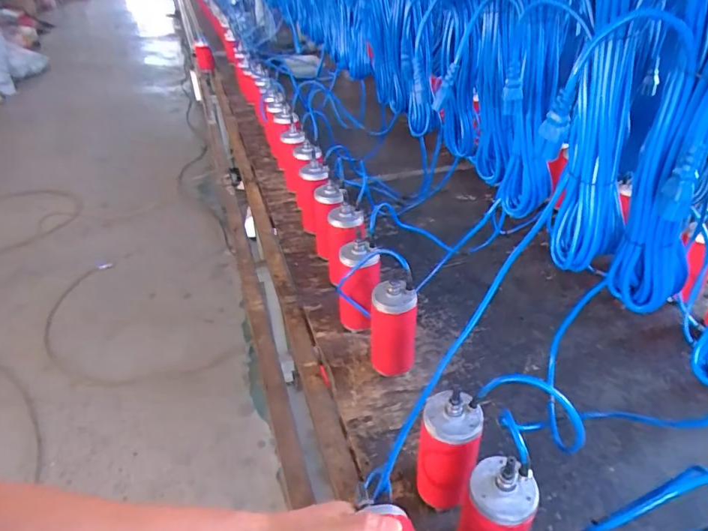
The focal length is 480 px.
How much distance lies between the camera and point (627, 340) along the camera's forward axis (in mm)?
888

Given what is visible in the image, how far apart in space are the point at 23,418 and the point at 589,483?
180.6 centimetres

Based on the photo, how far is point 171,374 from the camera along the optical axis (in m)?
1.849

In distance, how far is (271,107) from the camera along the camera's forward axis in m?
1.572

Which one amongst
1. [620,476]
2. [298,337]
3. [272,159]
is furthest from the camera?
[272,159]

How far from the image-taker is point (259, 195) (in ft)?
4.472

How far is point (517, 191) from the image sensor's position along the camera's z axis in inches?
26.49

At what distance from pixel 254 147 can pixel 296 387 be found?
851 mm

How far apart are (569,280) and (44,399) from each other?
171.6cm

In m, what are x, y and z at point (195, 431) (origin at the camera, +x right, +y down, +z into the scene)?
(-0.535, 0.566, 1.693)

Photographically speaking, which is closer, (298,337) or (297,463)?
(297,463)

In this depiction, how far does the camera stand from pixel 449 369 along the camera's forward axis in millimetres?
870

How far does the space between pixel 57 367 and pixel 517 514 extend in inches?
68.91

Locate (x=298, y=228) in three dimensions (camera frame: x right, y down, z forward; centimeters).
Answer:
(-13.8, -9.5, 124.3)

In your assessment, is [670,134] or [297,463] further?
[297,463]

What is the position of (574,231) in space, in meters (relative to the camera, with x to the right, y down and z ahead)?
(0.264, -0.041, 0.554)

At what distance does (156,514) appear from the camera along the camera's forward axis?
1.413 ft

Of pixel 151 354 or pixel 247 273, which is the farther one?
pixel 151 354

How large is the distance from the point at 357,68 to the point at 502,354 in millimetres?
895

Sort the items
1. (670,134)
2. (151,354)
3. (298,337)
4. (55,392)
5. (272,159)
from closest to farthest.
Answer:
(670,134), (298,337), (272,159), (55,392), (151,354)

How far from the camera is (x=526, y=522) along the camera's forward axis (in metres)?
0.504

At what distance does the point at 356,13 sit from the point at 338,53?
1.111 feet

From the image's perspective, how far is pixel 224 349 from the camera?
1950 mm
